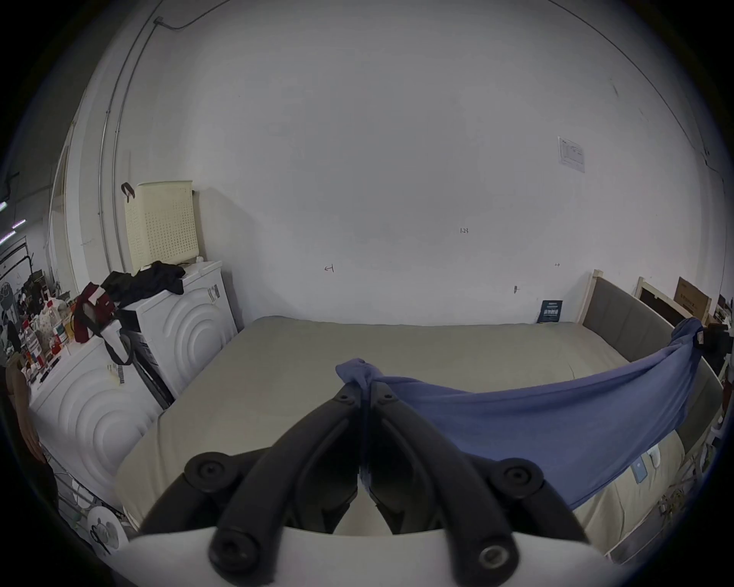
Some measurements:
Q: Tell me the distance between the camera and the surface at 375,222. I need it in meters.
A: 0.935 metres
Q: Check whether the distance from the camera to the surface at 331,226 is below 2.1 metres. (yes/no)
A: Yes
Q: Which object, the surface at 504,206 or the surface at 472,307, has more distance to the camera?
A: The surface at 472,307
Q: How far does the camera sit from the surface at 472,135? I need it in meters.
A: 0.723 metres
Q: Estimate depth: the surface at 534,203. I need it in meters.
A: 0.792 metres
